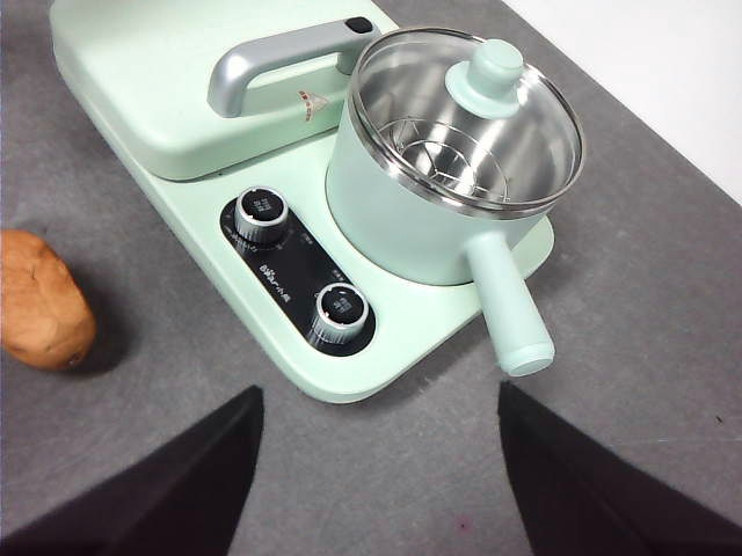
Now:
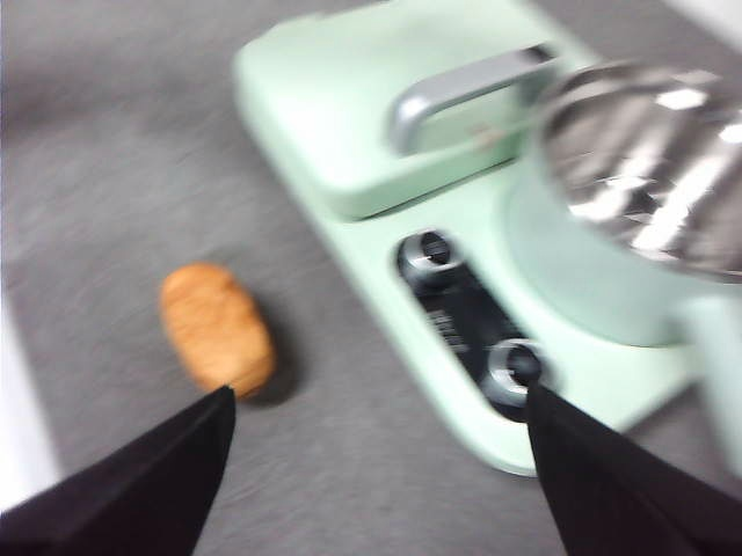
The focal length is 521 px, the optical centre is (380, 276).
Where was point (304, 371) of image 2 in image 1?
[132, 338]
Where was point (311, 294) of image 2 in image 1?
[140, 261]
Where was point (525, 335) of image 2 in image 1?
[351, 283]
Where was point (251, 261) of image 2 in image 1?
[69, 229]
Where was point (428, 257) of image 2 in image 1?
[256, 213]
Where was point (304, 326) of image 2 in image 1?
[132, 292]
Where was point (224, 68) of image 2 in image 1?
[35, 32]
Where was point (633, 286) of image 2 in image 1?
[434, 229]
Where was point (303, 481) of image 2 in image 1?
[135, 443]
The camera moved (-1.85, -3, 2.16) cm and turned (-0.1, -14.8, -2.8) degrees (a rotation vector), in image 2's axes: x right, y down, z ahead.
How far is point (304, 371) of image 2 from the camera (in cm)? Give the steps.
Match in image 1: (132, 338)
Lens distortion: small
Without the rotation = (132, 338) rotated by (0.1, 14.8, 2.8) degrees = (280, 324)
Parallax in y = 324 - 371 = -47 px
Pixels from centre = 324 - 276 = 48 px
Depth = (focal length * move down - pixels from centre * move ahead) / parallax = (521 * (-3) - 48 * 2.16) / (-47) = (-1563 - 103.68) / (-47) = -1666.68 / (-47) = 35.5 cm
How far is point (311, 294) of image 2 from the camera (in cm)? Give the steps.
Match in image 1: (140, 261)
Lens distortion: small
Without the rotation = (140, 261) rotated by (0.1, 14.8, 2.8) degrees = (290, 254)
Parallax in y = 254 - 294 = -40 px
Pixels from centre = 254 - 276 = -22 px
Depth = (focal length * move down - pixels from centre * move ahead) / parallax = (521 * (-3) - (-22) * 2.16) / (-40) = (-1563 - (-47.52)) / (-40) = -1515.48 / (-40) = 37.9 cm
